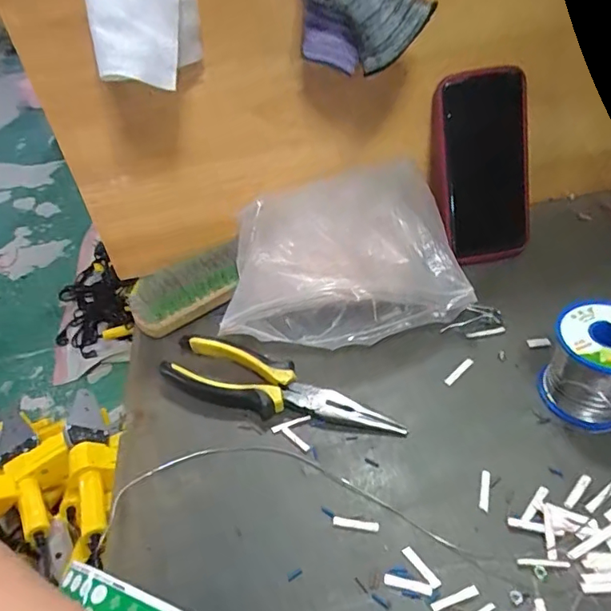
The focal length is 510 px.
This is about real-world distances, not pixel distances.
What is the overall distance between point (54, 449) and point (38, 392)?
0.75 m

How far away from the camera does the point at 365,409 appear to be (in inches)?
15.12

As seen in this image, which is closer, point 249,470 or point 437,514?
point 437,514

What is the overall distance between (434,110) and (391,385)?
0.858ft

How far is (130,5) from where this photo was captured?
367 mm

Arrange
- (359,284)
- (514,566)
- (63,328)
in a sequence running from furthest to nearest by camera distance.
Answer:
(63,328) > (359,284) > (514,566)

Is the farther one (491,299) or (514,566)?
(491,299)

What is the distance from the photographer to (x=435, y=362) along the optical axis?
1.372ft

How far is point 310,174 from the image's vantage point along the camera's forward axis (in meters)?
0.50

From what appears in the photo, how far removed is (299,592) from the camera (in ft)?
0.99

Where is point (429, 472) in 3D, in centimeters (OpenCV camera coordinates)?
(8.4, 11.3, 34.9)

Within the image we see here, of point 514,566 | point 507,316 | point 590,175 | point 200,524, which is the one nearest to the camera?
point 514,566

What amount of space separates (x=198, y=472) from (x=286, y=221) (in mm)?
220

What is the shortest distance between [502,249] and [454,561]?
309mm

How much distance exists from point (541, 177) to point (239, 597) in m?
0.49

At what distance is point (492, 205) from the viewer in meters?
0.49

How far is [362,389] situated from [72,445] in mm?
583

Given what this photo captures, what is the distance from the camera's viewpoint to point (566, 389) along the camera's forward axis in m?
0.37

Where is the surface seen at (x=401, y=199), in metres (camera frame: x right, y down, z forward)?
(0.084, -0.093, 0.453)

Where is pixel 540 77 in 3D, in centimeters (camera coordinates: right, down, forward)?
(21.6, -21.0, 47.3)

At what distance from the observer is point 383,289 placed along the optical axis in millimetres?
418

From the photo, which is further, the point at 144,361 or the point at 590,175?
the point at 590,175

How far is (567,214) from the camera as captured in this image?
547 mm
